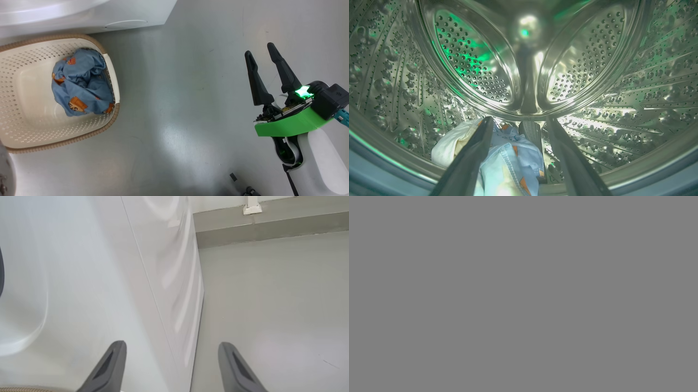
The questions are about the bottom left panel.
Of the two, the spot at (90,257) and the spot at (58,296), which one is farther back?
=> the spot at (58,296)
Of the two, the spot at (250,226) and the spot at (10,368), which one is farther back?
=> the spot at (250,226)
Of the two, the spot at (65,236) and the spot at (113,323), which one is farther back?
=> the spot at (113,323)
